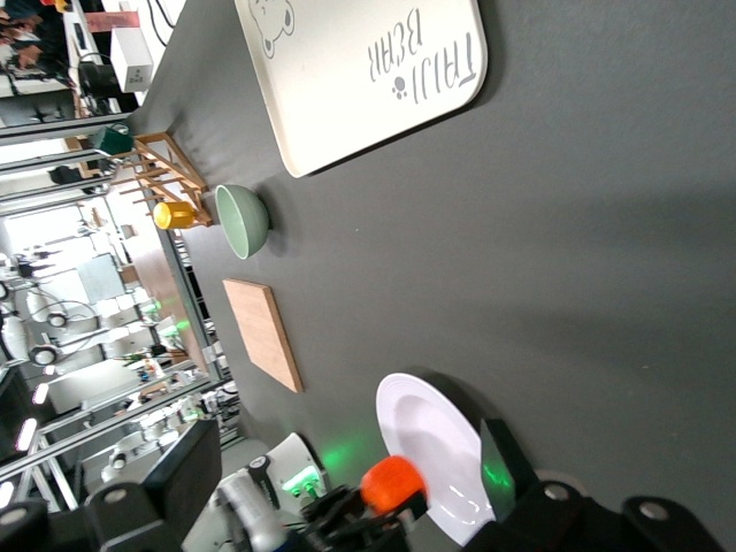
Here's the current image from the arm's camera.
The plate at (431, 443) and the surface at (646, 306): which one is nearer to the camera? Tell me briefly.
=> the surface at (646, 306)
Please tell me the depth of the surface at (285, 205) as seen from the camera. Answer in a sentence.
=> I'd say 693 mm.
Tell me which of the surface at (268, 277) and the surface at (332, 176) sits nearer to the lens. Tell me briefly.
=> Closer: the surface at (332, 176)
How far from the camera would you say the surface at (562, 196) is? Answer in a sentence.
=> The surface at (562, 196) sits about 300 mm away.
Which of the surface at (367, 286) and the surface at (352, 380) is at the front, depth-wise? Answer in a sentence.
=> The surface at (367, 286) sits closer.
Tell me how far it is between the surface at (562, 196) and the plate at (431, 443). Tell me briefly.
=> Looks like 361 mm.
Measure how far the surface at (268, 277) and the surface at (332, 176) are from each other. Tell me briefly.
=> approx 395 mm
